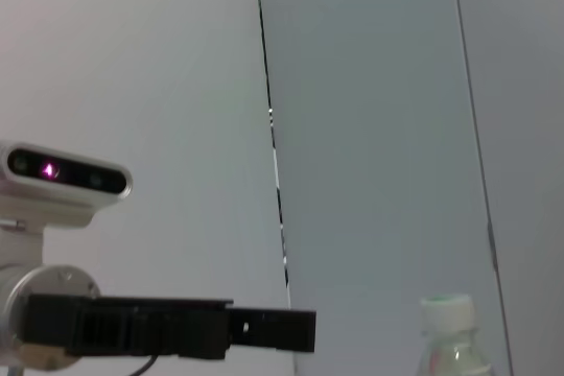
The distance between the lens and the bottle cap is 14.4 in.
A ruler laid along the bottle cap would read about 1.2 in.
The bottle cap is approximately 0.8 in in width.
